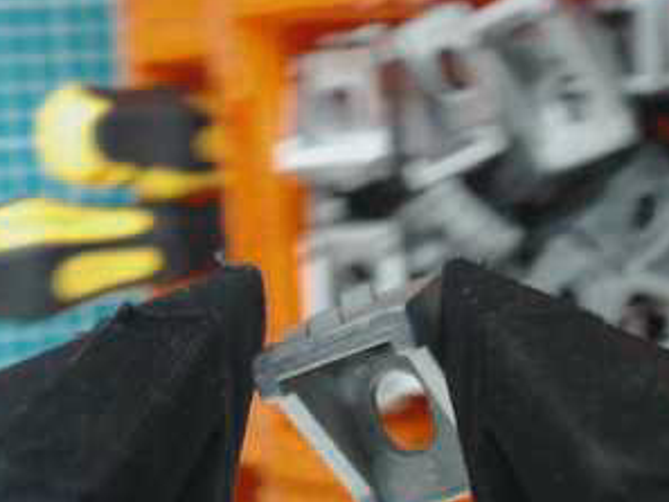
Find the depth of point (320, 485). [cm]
29 cm.

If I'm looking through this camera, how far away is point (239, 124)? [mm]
301 mm.

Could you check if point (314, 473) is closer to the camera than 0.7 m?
Yes.

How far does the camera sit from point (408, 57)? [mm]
306 mm.

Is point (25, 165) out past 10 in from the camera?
Yes.

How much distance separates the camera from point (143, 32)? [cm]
38 cm.

